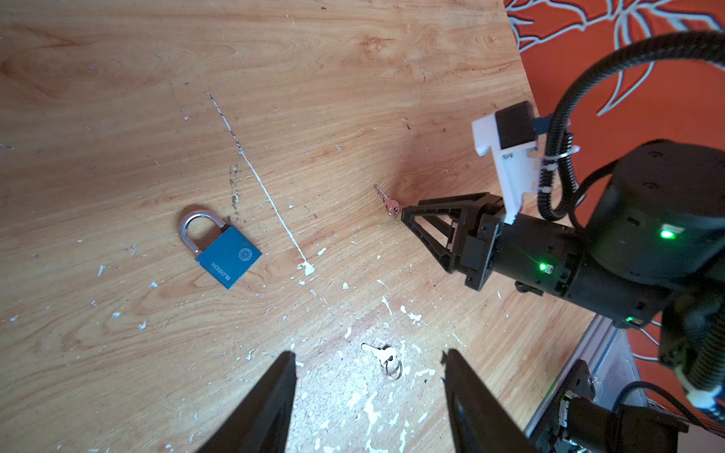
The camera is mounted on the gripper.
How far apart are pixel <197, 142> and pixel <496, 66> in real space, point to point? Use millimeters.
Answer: 492 mm
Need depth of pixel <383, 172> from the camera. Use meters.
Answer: 0.314 m
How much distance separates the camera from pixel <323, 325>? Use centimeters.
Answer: 25.4 cm
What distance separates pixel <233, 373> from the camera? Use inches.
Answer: 8.4 in
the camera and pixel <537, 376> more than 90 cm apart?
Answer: no
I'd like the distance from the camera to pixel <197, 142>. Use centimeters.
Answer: 22.1 cm
